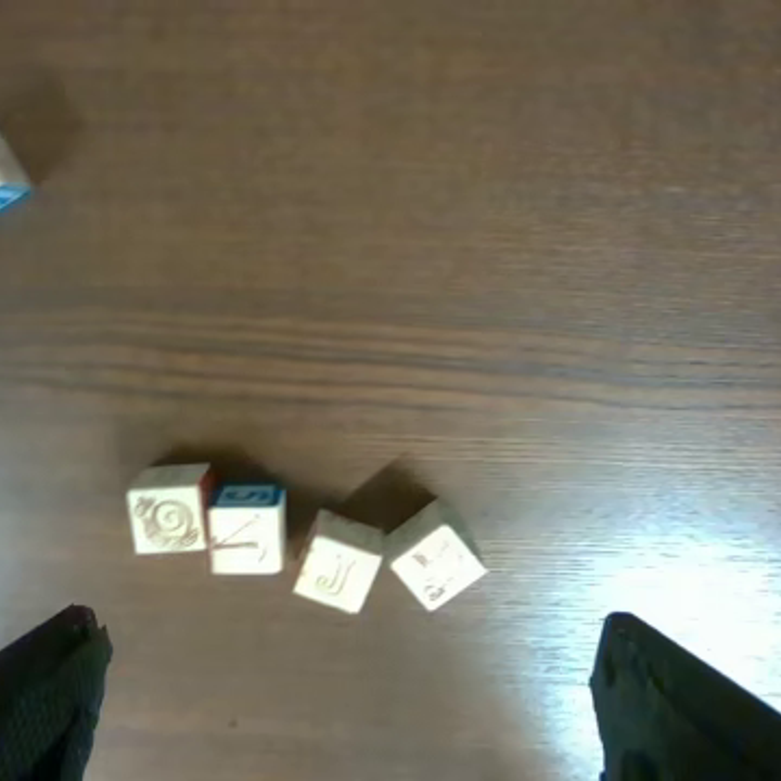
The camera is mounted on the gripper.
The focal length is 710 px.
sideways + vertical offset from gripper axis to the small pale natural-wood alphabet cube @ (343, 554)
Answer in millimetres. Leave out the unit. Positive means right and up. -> (-2, -116)
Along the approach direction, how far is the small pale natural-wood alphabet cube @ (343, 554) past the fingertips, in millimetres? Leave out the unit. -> 170
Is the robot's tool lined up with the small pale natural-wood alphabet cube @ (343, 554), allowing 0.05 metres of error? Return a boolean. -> false
